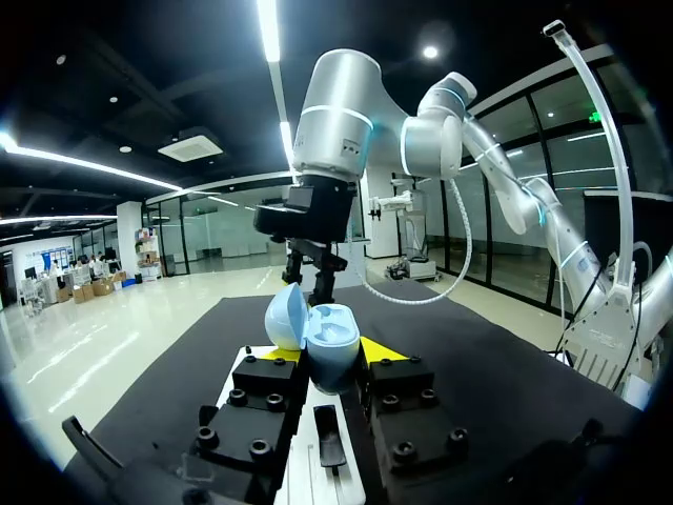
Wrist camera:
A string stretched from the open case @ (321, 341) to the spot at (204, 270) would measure 5.6 meters.
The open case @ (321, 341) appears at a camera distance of 0.1 meters.
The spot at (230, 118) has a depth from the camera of 2.4 meters.
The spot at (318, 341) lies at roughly 0.1 meters from the camera.
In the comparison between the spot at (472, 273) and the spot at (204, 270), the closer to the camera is the spot at (472, 273).
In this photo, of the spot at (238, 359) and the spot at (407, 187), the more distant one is the spot at (407, 187).
